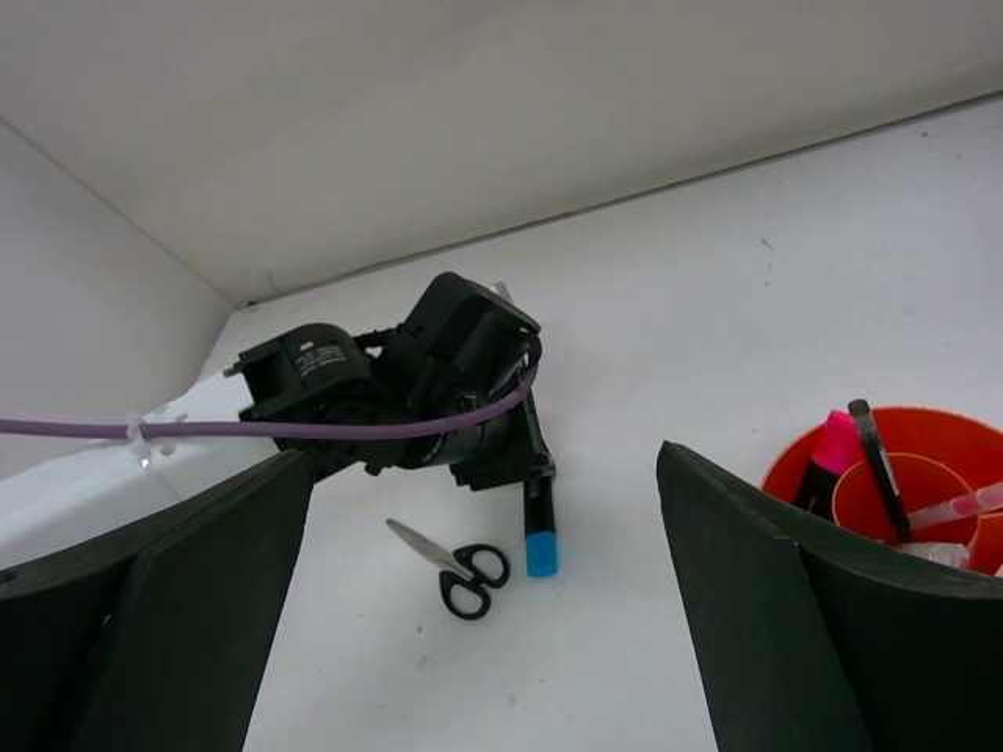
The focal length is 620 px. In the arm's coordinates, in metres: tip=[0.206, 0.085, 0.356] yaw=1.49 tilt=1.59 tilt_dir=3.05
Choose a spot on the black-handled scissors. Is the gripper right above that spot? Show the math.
Black-handled scissors: pixel (461, 572)
Where the gripper would land: (753, 737)
Offset right in the picture ≈ -0.209 m
Offset up in the picture ≈ 0.147 m
Picture right, in the arm's axes = (cos(yaw), sin(yaw)) = (cos(1.49), sin(1.49)) = (0.081, 0.997)
Picture up, in the arm's axes = (-sin(yaw), cos(yaw)) = (-0.997, 0.081)
Move = offset right · picture right + offset up · picture up = -0.209 · (0.081, 0.997) + 0.147 · (-0.997, 0.081) = (-0.163, -0.196) m
Goal = tip + move = (0.206, 0.085) + (-0.163, -0.196) = (0.043, -0.111) m
Length of the move = √((-0.163)² + (-0.196)²) = 0.255 m
Lined up (within 0.02 m)? 0.255 ≥ 0.02, so no
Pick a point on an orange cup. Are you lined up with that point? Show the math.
Orange cup: pixel (928, 481)
Where the gripper would land: (753, 737)
Offset right in the picture ≈ 0.131 m
Offset up in the picture ≈ 0.085 m
Picture right, in the arm's axes = (cos(yaw), sin(yaw)) = (cos(1.49), sin(1.49)) = (0.081, 0.997)
Picture up, in the arm's axes = (-sin(yaw), cos(yaw)) = (-0.997, 0.081)
Move = offset right · picture right + offset up · picture up = 0.131 · (0.081, 0.997) + 0.085 · (-0.997, 0.081) = (-0.074, 0.137) m
Goal = tip + move = (0.206, 0.085) + (-0.074, 0.137) = (0.132, 0.222) m
Length of the move = √((-0.074)² + 0.137²) = 0.156 m
Lined up (within 0.02 m)? 0.156 ≥ 0.02, so no
